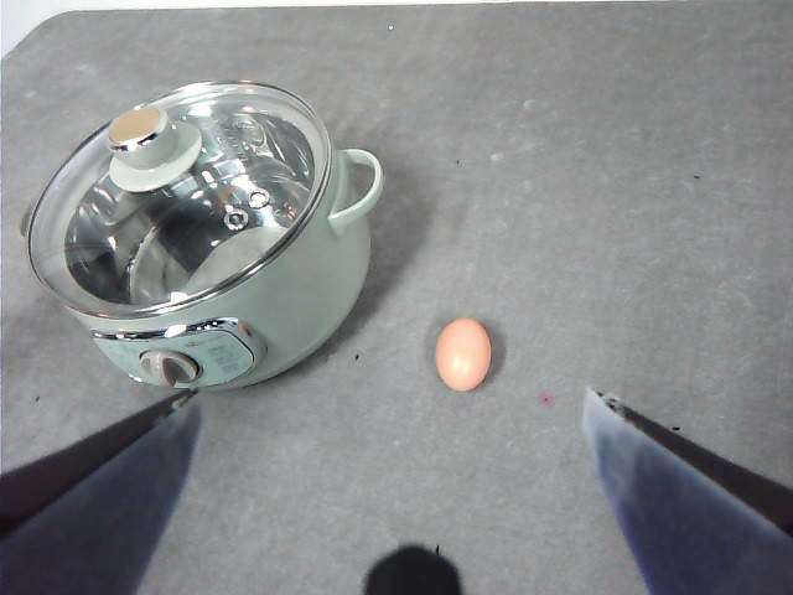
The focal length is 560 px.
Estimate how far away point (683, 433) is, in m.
0.391
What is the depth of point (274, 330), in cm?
41.0
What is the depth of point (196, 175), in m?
0.492
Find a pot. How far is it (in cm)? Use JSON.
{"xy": [200, 232], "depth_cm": 52.6}
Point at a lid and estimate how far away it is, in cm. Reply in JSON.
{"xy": [188, 191], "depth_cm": 49.8}
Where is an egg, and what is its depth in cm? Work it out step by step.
Pixel: (464, 350)
Opposite edges: (463, 319), (463, 391)
Apparent size = 391 − 319 = 72 px
Actual size ≈ 5.6 cm
Distance from the camera = focal length × actual size / apparent size = 560 × 5.6 / 72 = 43.6 cm
